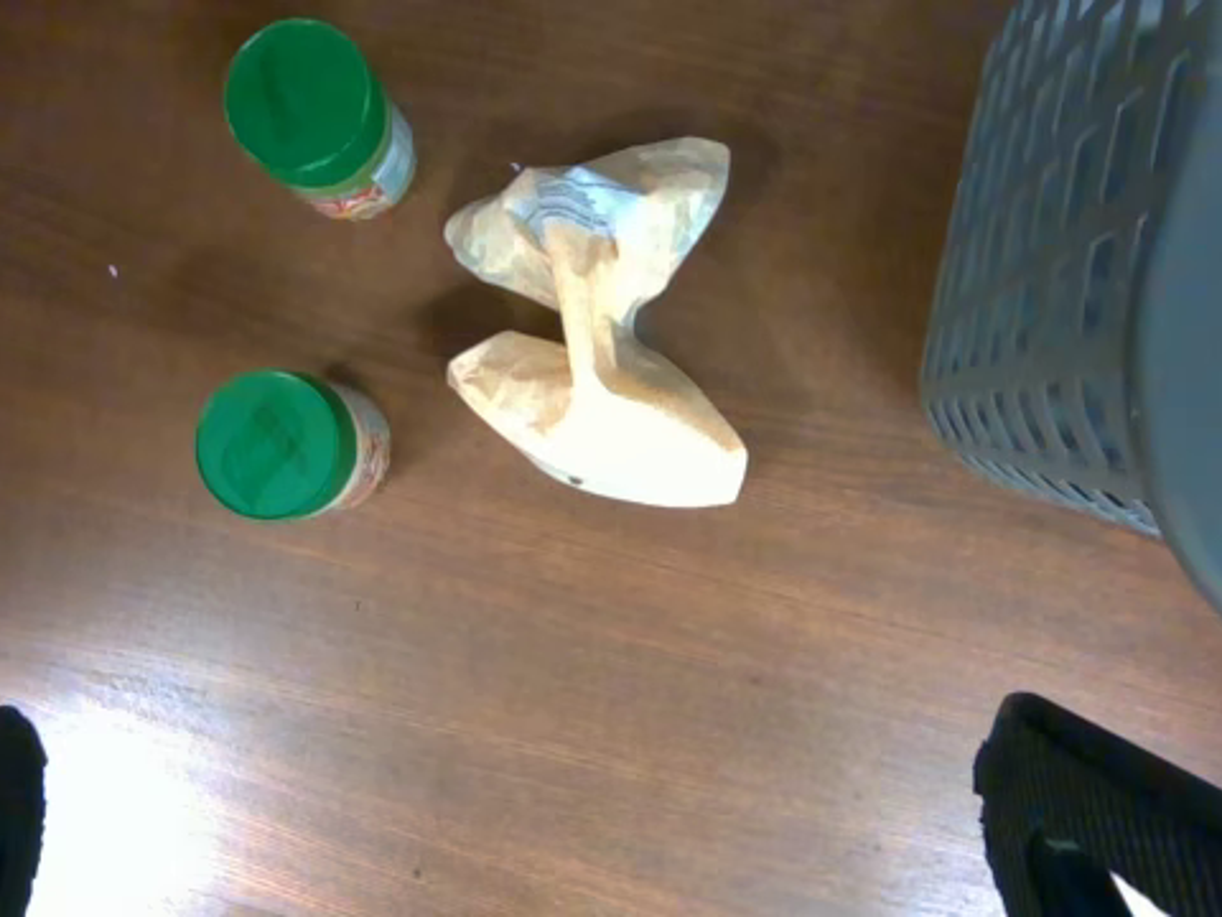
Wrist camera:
Input: Would you be wrong to say the container at (1050,345) is in neither the centre nor the left of the picture?
Output: No
Input: With col = 1 - int(2 * x / width), which index would the green lid at (276,424) get, column 0 or column 1?
Output: Column 1
